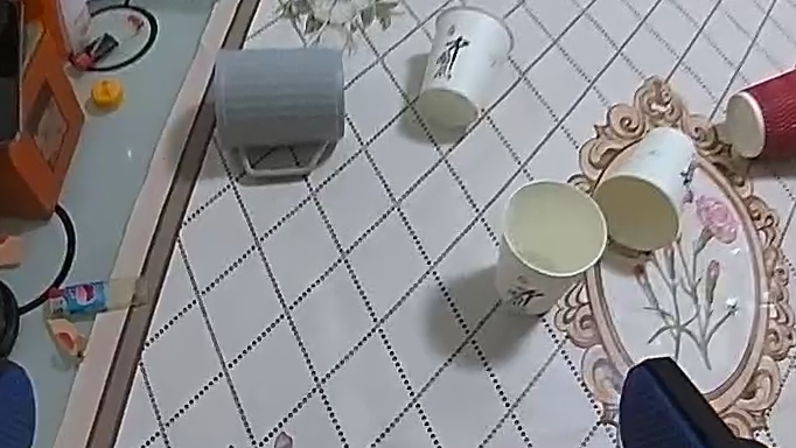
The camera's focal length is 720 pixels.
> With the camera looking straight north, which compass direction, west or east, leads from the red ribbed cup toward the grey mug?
west
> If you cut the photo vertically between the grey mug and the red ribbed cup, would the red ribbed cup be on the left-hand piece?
no
